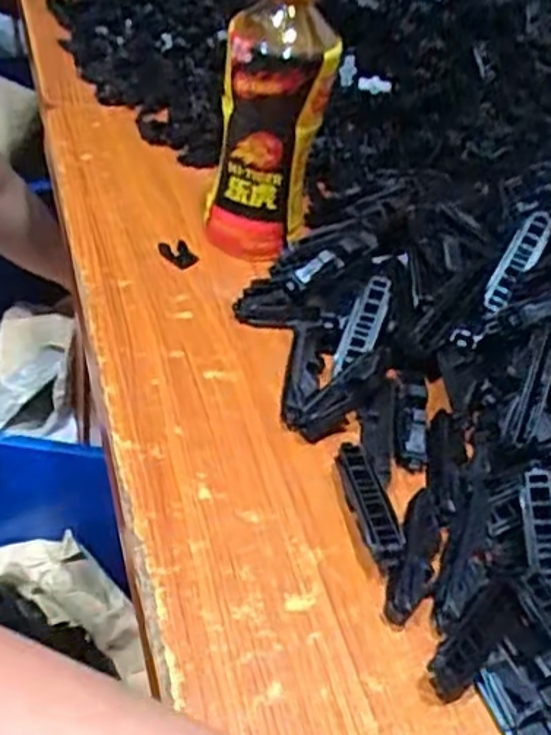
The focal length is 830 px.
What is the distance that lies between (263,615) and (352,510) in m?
0.080

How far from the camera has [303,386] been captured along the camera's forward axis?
48.9 cm

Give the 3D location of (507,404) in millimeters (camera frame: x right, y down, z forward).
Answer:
(133, 21, 478)

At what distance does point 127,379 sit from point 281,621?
18.1 cm

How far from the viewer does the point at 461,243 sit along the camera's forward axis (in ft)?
1.815

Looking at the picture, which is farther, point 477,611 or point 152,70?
point 152,70

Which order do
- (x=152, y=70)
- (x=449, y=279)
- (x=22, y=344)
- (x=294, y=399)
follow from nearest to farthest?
(x=294, y=399), (x=449, y=279), (x=152, y=70), (x=22, y=344)

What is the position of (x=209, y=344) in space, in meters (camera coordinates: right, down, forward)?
(-0.042, -0.015, 0.522)

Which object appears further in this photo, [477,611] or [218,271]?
[218,271]

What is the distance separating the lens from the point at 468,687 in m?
0.376

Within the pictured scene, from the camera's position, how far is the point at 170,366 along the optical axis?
0.503 metres

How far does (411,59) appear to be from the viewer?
0.694 meters

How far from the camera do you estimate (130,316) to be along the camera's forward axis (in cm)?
53.1

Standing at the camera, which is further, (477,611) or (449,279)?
(449,279)

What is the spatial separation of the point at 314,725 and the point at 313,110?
1.193 feet

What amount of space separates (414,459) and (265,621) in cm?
13.6

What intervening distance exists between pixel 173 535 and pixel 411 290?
9.16 inches

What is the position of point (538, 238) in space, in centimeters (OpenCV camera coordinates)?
(16.8, -8.2, 53.7)

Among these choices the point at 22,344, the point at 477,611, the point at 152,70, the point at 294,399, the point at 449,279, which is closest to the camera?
the point at 477,611

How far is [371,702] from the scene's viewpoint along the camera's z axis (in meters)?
0.367

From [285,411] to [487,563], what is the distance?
0.457 ft

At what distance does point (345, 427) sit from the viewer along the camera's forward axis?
1.588ft

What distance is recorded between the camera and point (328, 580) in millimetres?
410
